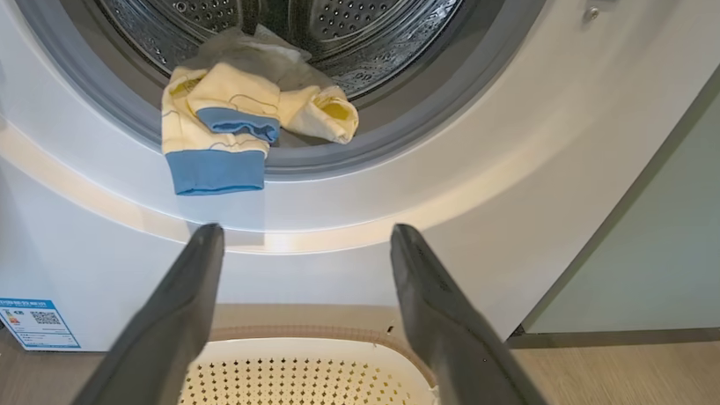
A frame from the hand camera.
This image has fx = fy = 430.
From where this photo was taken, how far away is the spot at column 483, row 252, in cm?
42.7 cm
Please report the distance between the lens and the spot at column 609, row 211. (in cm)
40.7 cm
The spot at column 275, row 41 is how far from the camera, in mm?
353 mm
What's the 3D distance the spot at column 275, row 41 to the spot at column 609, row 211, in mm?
329 mm
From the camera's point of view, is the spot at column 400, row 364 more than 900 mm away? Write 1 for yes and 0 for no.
0
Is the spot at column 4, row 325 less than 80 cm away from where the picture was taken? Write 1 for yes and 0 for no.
1
